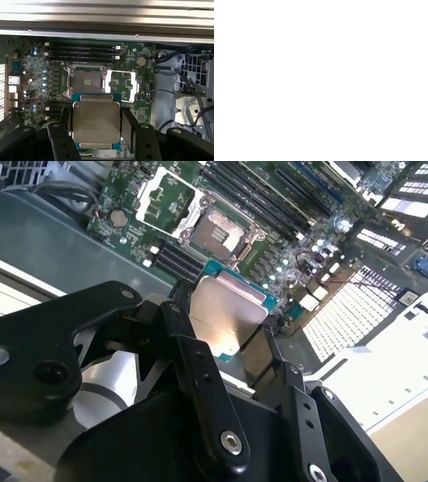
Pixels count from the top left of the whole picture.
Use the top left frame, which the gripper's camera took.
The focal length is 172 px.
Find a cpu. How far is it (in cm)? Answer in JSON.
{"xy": [97, 121], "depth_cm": 15.6}
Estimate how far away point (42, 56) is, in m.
0.374
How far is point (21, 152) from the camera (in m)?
0.094
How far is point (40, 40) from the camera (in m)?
0.371
